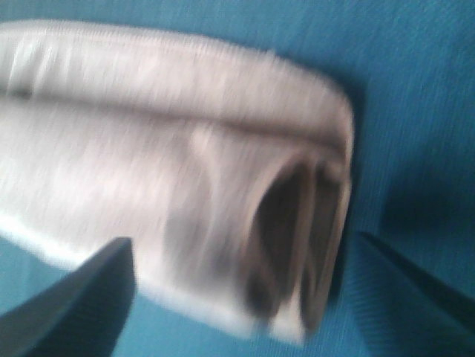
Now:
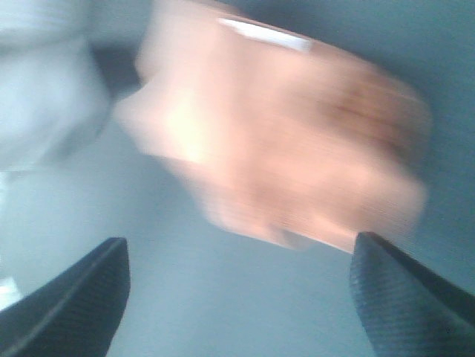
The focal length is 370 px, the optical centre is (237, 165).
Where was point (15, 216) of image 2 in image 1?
out of view
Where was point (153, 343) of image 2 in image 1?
out of view
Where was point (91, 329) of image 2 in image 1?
on the gripper
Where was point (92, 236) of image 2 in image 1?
out of view
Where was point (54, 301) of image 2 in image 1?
on the gripper
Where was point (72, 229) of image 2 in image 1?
out of view
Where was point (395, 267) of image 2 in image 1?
on the gripper
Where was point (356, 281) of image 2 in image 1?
on the gripper
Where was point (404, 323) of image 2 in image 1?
on the gripper
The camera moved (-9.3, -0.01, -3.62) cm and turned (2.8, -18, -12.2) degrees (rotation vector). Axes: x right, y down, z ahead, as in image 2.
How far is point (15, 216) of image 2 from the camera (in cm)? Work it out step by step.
Same point in image 1: out of view, so can't triangulate
Depth by eye ≈ 48.9 cm
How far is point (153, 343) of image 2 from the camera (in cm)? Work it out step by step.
Same point in image 1: out of view, so can't triangulate
Depth by eye ≈ 39.7 cm
